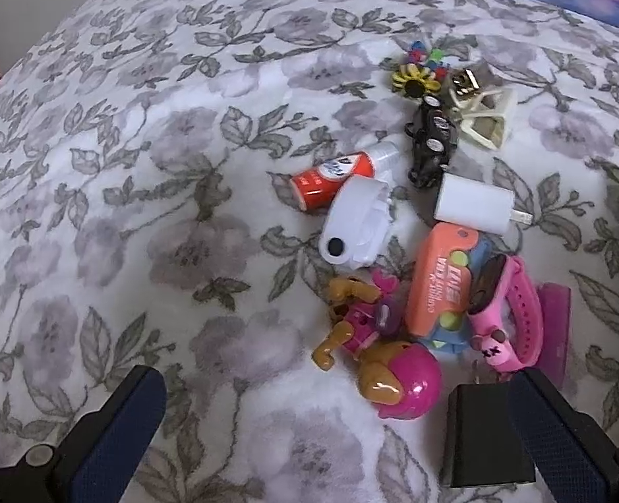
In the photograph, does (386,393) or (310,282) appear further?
(310,282)

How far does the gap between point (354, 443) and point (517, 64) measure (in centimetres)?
33.7

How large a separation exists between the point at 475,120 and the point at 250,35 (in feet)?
0.845

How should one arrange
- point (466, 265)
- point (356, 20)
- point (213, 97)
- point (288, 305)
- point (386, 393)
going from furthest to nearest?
point (356, 20) → point (213, 97) → point (288, 305) → point (466, 265) → point (386, 393)

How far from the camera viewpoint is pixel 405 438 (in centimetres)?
18.6

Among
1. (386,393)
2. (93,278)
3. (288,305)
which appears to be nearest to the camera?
(386,393)

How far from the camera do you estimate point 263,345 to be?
22.1cm

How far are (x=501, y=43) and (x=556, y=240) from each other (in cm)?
20.2

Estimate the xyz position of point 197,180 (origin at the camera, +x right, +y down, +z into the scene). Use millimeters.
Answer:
(-83, -52, 288)

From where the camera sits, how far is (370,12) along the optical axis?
37.6 centimetres

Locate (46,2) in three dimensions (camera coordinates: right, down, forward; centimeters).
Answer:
(-65.2, -60.2, 69.1)

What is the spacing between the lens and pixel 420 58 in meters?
0.280

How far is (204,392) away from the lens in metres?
0.212

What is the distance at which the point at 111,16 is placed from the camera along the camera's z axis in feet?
1.616

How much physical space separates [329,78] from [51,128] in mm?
304

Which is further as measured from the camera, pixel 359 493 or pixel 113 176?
pixel 113 176

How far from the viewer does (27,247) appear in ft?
0.936

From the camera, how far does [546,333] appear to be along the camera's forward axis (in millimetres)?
190

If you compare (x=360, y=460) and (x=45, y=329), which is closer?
(x=360, y=460)

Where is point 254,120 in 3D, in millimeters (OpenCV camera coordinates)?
(-45, -103, 308)

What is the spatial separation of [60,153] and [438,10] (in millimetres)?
415

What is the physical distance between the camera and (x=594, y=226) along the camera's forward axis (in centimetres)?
22.4

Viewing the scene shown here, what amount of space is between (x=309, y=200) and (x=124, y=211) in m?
0.144
